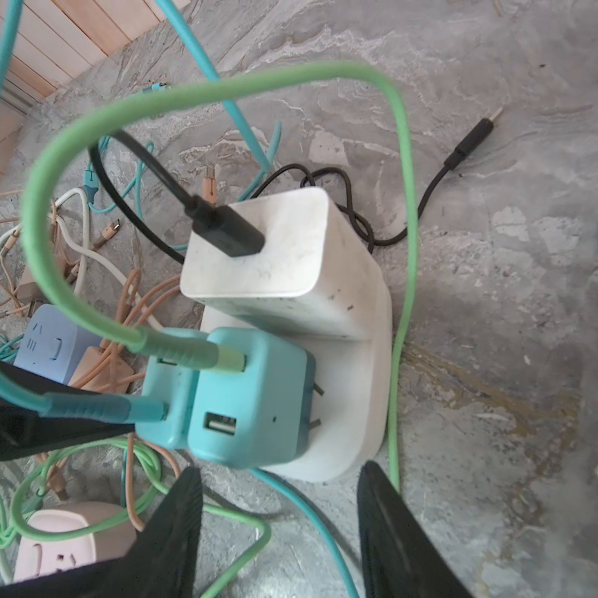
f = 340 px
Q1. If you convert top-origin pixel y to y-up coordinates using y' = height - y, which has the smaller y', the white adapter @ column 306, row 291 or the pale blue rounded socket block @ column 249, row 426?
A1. the pale blue rounded socket block

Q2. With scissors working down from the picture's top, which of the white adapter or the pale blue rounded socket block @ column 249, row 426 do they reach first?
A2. the white adapter

